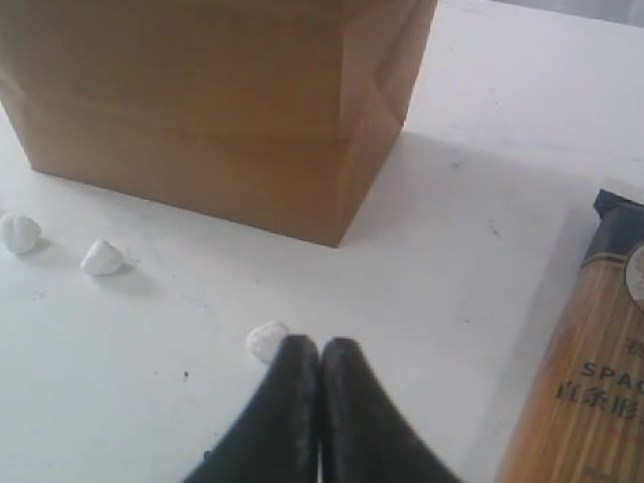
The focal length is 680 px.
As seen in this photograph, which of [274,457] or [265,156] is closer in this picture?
[274,457]

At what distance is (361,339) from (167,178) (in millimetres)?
144

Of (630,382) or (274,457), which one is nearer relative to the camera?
(274,457)

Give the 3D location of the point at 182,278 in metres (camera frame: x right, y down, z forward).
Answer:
(-0.074, 0.020, 0.366)

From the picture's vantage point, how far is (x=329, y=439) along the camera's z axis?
0.093 m

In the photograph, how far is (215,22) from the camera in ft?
0.997

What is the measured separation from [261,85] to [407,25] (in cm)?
10.3

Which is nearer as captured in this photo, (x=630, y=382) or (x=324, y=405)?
(x=324, y=405)

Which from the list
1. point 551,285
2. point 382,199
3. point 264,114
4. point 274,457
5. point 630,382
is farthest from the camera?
point 382,199

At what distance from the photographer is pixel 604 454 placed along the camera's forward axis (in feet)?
0.866

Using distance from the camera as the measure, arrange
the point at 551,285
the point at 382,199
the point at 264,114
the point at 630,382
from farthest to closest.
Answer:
the point at 382,199 → the point at 551,285 → the point at 264,114 → the point at 630,382

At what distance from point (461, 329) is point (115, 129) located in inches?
8.24

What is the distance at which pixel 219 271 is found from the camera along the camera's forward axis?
14.64 inches

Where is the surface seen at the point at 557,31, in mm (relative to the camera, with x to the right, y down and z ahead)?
(217, -194, 627)

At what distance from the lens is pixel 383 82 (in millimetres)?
379

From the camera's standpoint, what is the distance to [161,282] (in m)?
0.364

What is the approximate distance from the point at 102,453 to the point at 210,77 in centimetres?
17.3

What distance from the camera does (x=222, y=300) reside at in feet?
1.165

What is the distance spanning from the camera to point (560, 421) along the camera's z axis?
0.917 ft

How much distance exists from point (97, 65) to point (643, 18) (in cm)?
59.9

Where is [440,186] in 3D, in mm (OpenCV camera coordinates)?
(76, -35, 436)

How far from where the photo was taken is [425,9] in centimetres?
39.6

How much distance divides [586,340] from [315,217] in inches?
5.92
